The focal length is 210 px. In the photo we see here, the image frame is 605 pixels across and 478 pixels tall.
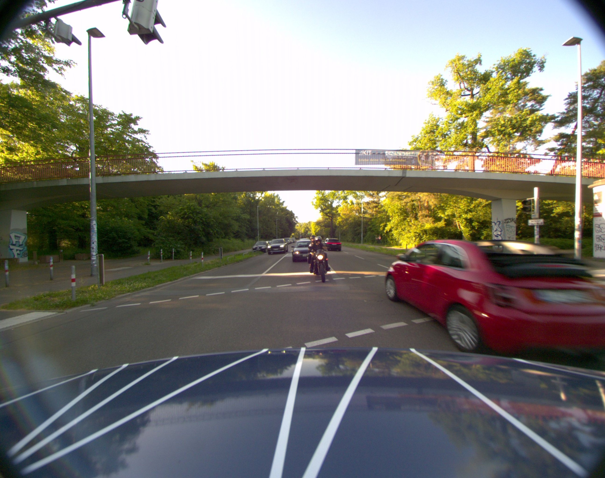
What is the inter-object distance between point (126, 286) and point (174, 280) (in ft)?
5.28

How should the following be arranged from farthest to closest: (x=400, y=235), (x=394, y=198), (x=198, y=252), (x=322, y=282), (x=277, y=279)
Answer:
(x=400, y=235), (x=394, y=198), (x=198, y=252), (x=277, y=279), (x=322, y=282)

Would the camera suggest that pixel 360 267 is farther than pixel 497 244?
No

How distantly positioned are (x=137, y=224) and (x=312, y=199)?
57551mm

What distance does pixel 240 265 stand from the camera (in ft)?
48.4

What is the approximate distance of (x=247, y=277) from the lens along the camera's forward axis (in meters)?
9.64

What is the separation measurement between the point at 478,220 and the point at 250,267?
26679mm

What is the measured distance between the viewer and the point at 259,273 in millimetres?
10579

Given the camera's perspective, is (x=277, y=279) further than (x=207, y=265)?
No

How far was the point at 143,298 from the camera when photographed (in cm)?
670

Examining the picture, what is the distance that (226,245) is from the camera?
1070 inches

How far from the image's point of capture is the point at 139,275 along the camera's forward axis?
34.7ft

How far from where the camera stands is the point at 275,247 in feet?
73.7

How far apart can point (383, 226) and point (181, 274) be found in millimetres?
28810

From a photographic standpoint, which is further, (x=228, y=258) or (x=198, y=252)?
(x=198, y=252)

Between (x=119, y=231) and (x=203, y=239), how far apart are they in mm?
7261

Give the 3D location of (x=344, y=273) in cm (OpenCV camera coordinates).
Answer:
(188, 145, 970)

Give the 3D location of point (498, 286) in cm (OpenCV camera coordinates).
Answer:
(223, 52, 243)

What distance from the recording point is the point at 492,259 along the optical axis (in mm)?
2525

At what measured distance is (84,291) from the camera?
7333mm

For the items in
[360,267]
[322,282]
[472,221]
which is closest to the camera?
[322,282]

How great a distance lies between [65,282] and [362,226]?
155 ft

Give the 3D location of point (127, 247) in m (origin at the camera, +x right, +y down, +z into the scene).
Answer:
(-15.67, 0.58, 18.88)
